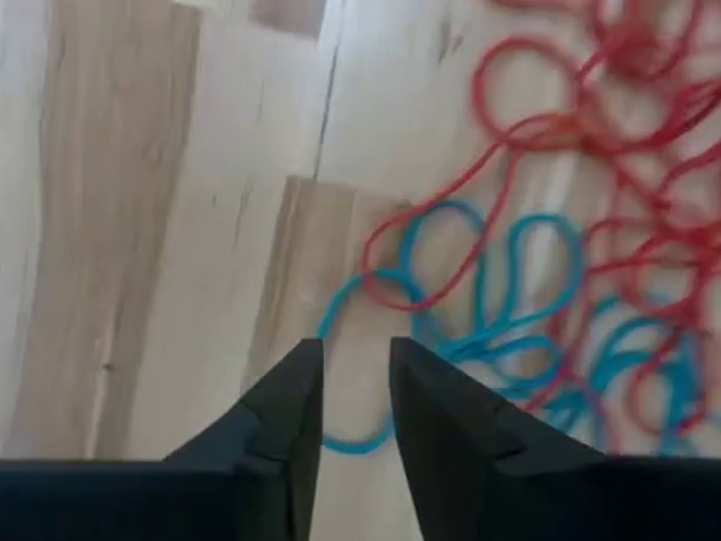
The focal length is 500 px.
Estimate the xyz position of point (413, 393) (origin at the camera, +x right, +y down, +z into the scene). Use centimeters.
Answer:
(0.9, 2.1, 8.4)

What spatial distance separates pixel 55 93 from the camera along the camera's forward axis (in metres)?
0.132

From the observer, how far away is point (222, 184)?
14.4 cm

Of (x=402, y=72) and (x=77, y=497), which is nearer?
(x=77, y=497)

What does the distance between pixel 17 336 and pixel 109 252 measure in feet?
0.126

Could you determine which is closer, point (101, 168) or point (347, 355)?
point (101, 168)

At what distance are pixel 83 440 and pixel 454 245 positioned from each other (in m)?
0.132

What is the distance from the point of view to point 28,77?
13.1cm

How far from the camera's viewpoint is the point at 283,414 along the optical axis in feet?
0.224

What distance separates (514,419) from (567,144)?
0.114 m

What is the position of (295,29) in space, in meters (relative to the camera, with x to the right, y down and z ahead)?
(-0.019, -0.069, 0.141)

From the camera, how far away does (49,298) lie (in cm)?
14.0

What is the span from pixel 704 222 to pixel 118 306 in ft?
0.616

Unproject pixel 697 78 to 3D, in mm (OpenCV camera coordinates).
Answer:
(104, -59, 162)

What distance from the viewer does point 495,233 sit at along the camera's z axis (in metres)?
0.159

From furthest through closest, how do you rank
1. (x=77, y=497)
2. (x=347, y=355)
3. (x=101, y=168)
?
(x=347, y=355)
(x=101, y=168)
(x=77, y=497)

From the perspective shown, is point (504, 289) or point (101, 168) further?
point (504, 289)

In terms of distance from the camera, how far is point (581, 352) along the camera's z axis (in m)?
0.169

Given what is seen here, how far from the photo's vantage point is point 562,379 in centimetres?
17.0

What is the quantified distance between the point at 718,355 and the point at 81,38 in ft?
0.739

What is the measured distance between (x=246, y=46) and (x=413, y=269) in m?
0.082

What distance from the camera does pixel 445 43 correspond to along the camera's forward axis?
0.148 m

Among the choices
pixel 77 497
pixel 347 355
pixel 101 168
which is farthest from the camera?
pixel 347 355
